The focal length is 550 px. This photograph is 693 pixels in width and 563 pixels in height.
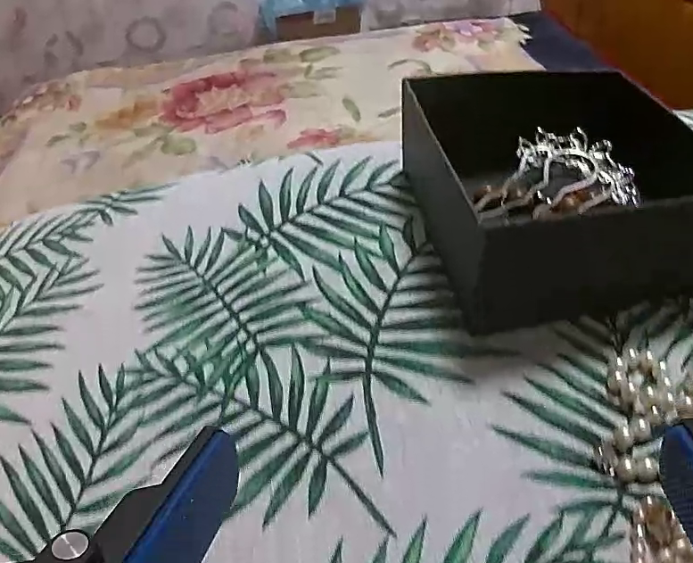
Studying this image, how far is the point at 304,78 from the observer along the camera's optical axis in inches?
45.29

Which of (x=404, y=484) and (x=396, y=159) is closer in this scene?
(x=404, y=484)

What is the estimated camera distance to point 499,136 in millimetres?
286

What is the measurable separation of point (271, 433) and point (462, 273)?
94mm

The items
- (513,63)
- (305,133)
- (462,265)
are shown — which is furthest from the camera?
(513,63)

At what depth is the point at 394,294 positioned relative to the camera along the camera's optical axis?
236 mm

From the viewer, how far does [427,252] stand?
0.25 metres

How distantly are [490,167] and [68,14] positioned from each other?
79.87 inches

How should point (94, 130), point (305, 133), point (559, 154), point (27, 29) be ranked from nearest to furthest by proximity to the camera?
point (559, 154) → point (305, 133) → point (94, 130) → point (27, 29)

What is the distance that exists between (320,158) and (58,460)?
0.708 feet

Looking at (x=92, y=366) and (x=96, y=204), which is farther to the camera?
(x=96, y=204)

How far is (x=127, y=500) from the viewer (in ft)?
0.30

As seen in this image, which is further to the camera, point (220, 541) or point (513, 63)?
point (513, 63)

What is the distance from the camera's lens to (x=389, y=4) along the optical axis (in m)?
1.96

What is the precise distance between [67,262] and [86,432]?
0.377 ft

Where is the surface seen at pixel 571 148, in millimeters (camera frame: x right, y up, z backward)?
(109, 66, -248)

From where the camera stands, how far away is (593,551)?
0.473 ft

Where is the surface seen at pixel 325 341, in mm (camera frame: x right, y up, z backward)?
(-9, -24, -220)

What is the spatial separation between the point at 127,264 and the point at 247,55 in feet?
3.68

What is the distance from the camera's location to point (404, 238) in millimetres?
262

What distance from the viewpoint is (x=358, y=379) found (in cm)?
20.6

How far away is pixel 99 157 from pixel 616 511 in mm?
1027

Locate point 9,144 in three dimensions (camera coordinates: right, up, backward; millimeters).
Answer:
(-734, 279, -986)
